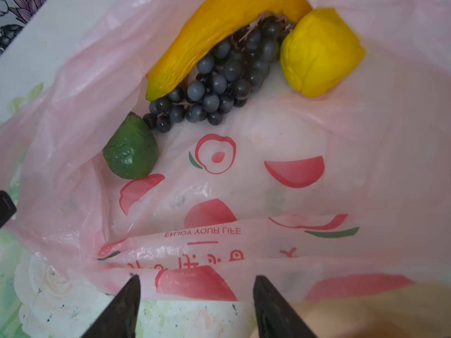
(1) What's the depth to the pink plastic bag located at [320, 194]? (in metres) Return JSON.
Solution: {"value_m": 0.197}
(2) How far do the fingertips need to slide left or right to match up with the pink plastic bag? (in metres) Return JSON. Positive means right.
Solution: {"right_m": 0.126}
